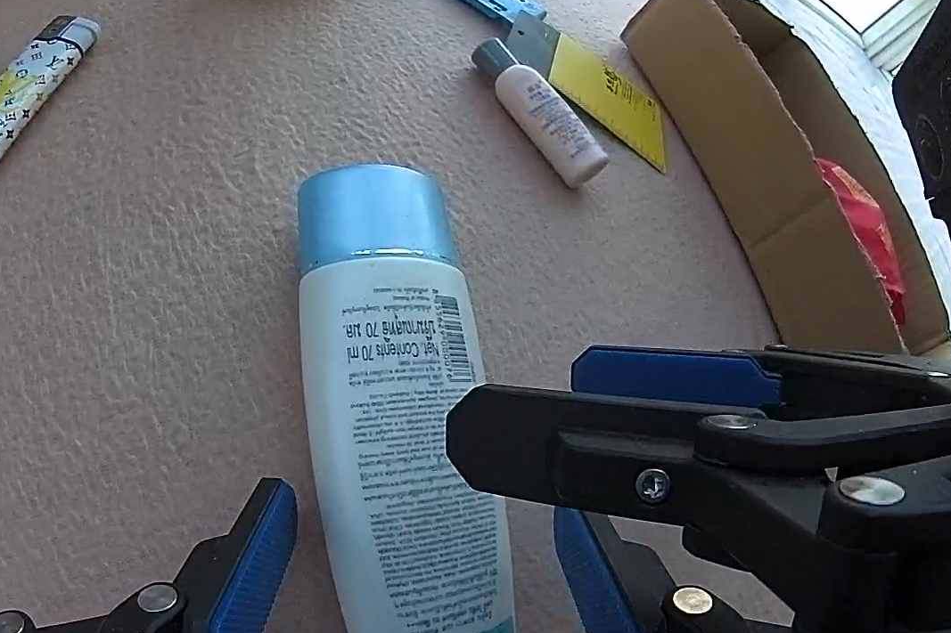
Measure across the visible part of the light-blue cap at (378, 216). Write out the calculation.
Actual size: about 3.9 cm
Edge pixels: (298, 221), (445, 212)
Apparent size = sqrt((445 - 298)^2 + (221 - 212)^2) = 147 px
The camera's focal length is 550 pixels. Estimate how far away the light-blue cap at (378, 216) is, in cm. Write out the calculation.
Depth = focal length * actual size / apparent size = 550 * 3.9 / 147 = 14.6 cm
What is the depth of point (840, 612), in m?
0.037
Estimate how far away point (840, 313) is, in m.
0.196
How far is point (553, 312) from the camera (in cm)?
18.1
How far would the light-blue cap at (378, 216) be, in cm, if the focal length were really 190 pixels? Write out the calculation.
Depth = focal length * actual size / apparent size = 190 * 3.9 / 147 = 5.0 cm
